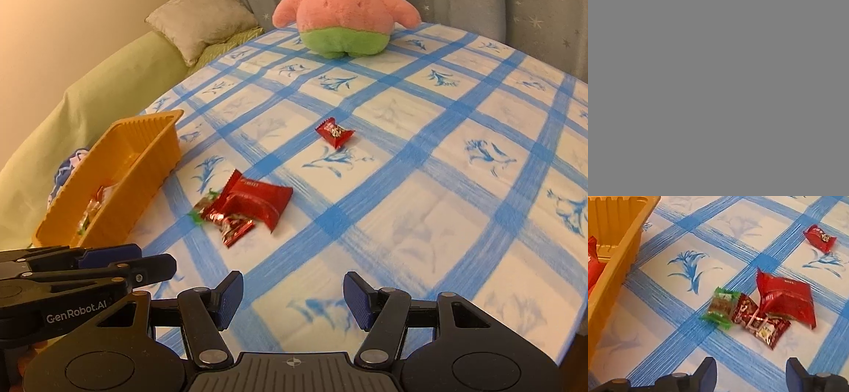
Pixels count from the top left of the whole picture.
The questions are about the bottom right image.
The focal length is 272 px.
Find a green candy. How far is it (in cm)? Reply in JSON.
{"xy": [720, 308], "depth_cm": 24.5}
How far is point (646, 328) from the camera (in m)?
0.239
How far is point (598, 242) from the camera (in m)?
0.300
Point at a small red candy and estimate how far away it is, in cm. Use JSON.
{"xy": [819, 237], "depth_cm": 32.4}
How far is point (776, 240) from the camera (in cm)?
33.4
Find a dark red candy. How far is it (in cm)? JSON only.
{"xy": [759, 321], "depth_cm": 24.0}
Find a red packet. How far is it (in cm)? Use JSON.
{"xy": [788, 299], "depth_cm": 24.0}
